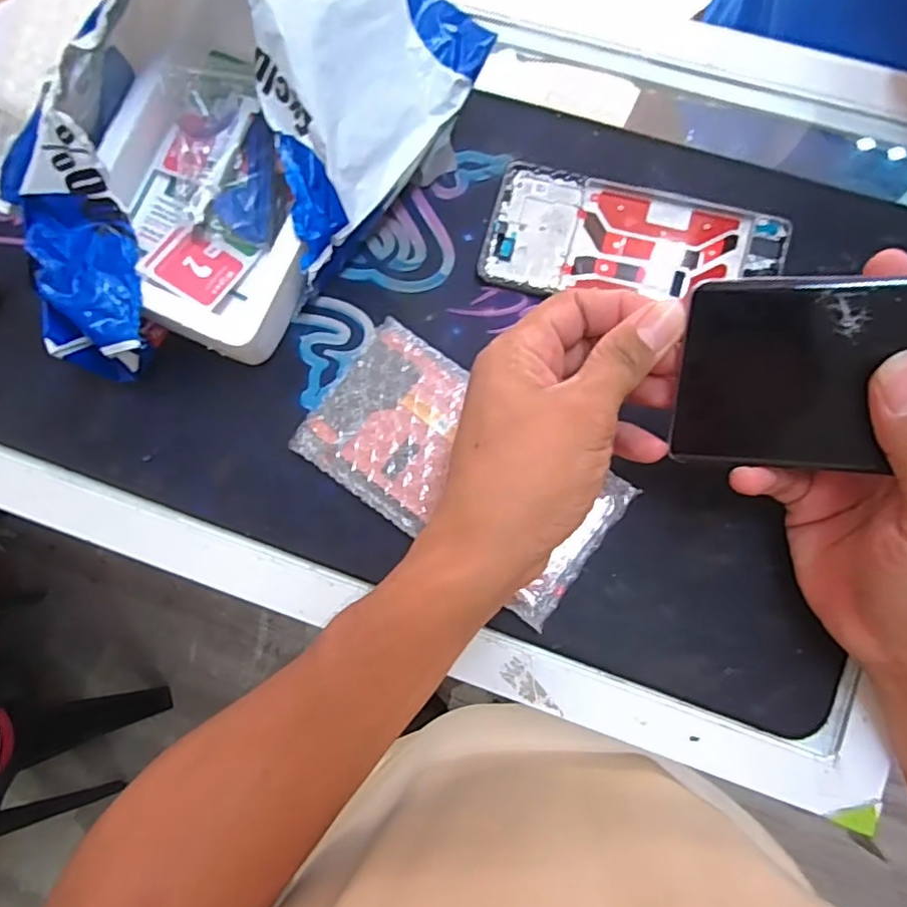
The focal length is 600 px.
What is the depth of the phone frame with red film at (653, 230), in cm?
33.8
